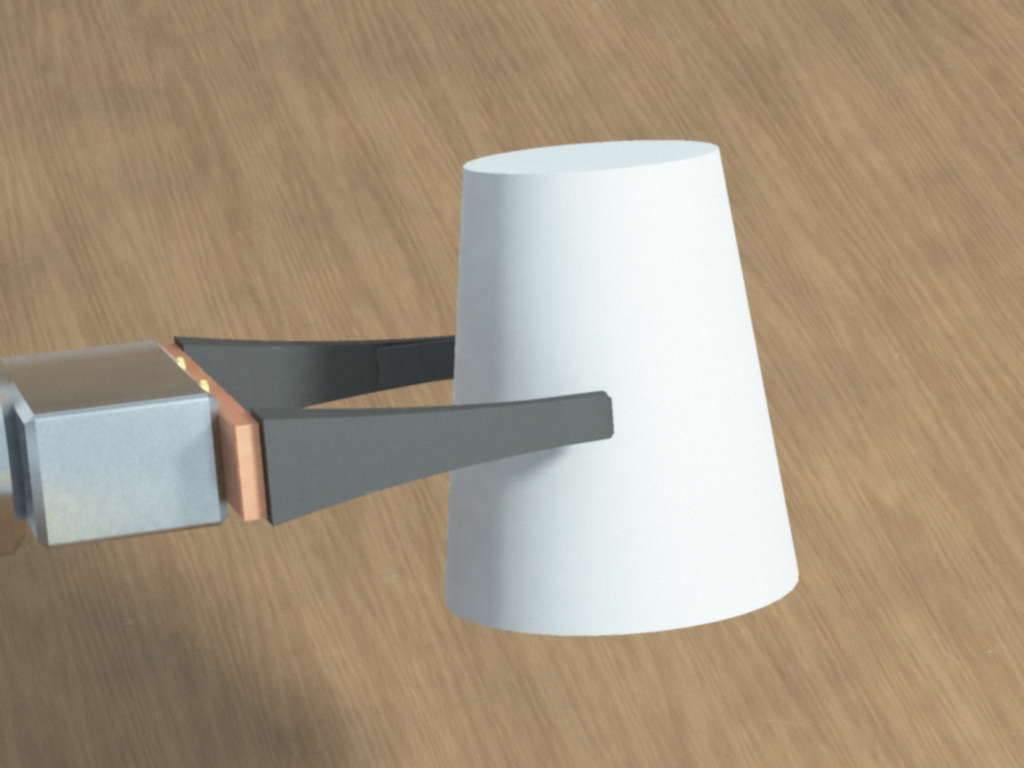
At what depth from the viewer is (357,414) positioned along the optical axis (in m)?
0.605

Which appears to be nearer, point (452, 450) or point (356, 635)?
point (452, 450)

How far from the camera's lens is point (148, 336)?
0.995 m

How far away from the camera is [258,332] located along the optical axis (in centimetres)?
99.5

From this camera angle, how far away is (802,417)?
3.148 ft

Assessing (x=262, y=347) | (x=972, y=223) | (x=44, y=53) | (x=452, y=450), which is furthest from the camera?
(x=44, y=53)

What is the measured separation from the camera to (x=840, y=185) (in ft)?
3.454

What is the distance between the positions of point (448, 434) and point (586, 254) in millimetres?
58

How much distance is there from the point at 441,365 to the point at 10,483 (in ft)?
0.443

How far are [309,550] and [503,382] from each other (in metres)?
0.280

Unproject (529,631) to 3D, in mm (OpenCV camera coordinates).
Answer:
(4, 58, 650)

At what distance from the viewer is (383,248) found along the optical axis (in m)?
1.029

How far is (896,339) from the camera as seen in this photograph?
98.8 cm

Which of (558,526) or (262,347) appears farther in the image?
(262,347)

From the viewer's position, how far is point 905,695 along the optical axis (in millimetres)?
867

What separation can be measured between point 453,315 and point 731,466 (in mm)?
359

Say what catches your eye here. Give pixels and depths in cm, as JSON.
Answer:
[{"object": "cup", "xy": [675, 371], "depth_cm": 64.3}]

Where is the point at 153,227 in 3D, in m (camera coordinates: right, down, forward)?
(-0.135, -0.059, 1.039)
